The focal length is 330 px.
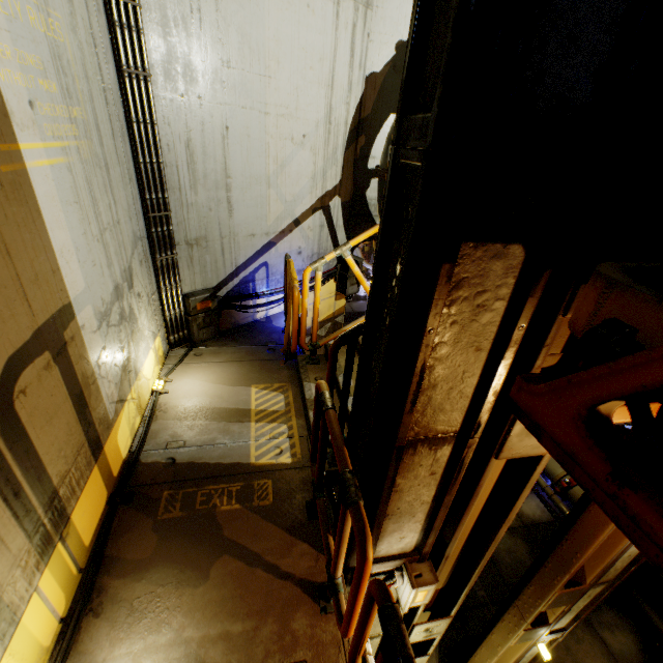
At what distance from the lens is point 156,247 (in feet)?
14.2

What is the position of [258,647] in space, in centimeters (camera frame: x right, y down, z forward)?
(-49, 214, 224)

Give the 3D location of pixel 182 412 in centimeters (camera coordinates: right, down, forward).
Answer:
(-180, 99, 402)

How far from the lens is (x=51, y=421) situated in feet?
7.30

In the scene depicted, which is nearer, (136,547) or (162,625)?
(162,625)

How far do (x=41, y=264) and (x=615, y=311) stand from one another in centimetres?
303

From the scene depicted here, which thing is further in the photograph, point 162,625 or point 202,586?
point 202,586

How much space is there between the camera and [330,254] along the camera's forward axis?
158 inches

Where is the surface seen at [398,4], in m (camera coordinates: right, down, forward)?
(1.09, -5.34, 5.41)

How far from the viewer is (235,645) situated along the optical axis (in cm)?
224

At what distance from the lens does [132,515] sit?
2922mm

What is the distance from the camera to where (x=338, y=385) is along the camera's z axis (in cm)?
409

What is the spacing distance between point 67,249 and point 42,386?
1029 mm

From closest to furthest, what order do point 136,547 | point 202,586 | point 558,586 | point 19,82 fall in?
point 19,82 < point 202,586 < point 136,547 < point 558,586

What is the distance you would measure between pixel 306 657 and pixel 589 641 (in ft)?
29.5

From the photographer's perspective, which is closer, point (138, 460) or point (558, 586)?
point (138, 460)

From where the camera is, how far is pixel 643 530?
83 centimetres

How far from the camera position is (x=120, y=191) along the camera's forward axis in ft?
11.4

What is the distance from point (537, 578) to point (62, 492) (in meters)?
5.01

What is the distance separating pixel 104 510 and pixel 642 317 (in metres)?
3.87

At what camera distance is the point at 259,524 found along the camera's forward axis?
9.66 ft

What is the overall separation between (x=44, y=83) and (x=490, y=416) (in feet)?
12.2

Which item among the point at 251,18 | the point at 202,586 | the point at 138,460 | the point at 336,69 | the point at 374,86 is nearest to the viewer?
the point at 202,586
